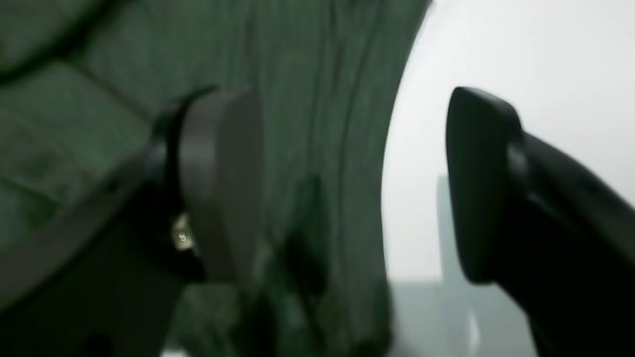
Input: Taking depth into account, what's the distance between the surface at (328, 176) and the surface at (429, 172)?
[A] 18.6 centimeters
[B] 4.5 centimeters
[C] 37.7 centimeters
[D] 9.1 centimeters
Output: B
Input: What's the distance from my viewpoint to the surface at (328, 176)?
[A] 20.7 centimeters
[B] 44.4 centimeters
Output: A
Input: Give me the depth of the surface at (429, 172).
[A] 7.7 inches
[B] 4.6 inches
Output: A
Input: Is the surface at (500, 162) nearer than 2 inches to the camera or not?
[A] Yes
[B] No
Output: B
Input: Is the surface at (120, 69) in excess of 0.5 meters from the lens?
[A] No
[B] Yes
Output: A
